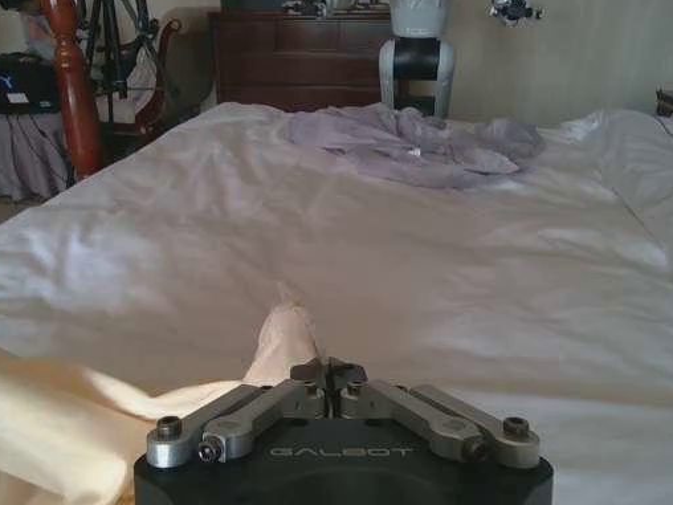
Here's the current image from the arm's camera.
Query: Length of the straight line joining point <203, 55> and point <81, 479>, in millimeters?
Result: 3152 millimeters
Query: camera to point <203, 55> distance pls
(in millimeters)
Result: 3080 millimeters
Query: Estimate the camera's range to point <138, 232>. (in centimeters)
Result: 77.1 centimeters
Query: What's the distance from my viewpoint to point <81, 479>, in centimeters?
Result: 29.7 centimeters
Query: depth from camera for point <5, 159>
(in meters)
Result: 2.514 meters
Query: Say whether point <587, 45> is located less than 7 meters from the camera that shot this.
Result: yes
